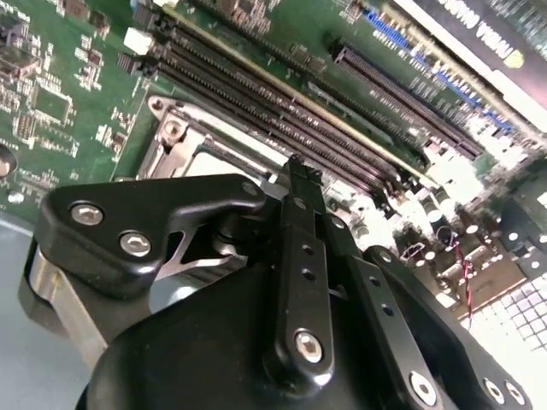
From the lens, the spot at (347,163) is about 0.178 m away.
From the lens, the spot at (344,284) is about 0.094 m away.
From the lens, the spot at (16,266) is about 0.195 m away.
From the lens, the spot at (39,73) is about 0.158 m away.
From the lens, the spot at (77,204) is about 0.074 m away.
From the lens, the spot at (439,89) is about 0.157 m away.
